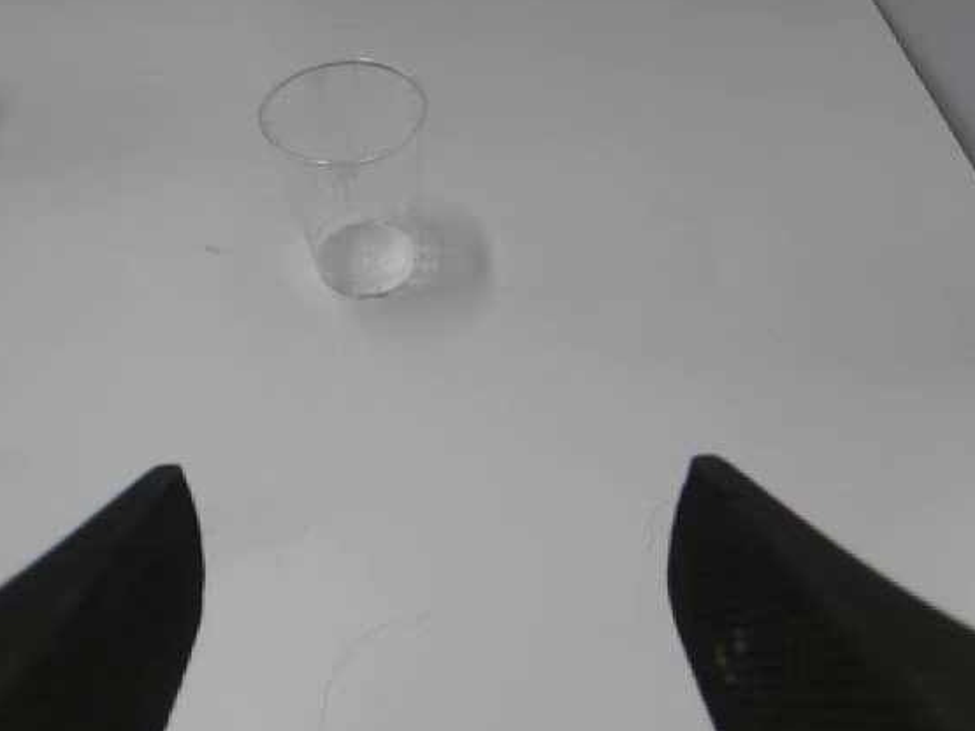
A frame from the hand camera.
### Quick check: fingertips to the cup, along the approach axis, how far?
A: 18cm
B: 10cm
C: 32cm
C: 32cm

### Relative to the gripper's current aim, how far over and up or down is the cup?
A: 4cm left, 0cm up
B: 4cm right, 0cm up
A: 4cm left, 0cm up

